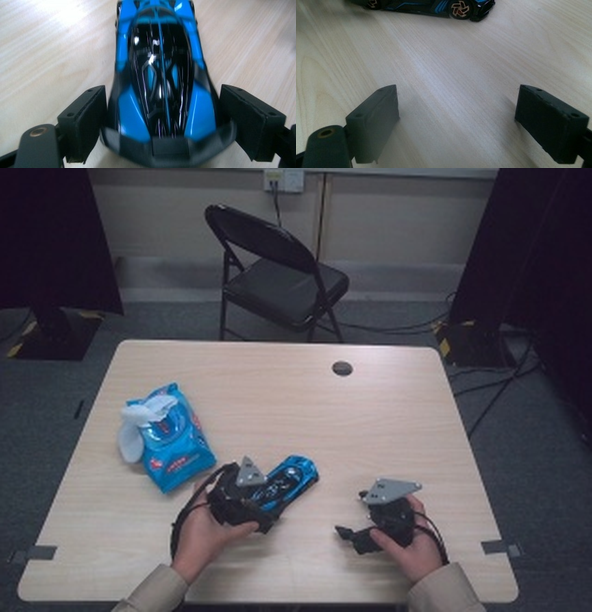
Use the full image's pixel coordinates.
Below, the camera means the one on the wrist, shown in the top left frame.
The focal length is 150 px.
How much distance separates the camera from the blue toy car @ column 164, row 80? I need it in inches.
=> 3.1 in
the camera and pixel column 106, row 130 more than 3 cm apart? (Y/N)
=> Y
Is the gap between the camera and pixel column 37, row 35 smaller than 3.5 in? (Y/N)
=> N
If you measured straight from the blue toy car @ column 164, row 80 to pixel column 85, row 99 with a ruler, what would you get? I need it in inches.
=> 1.6 in
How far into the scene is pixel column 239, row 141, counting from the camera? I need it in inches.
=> 2.9 in
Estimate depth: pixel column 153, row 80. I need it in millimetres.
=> 79 mm
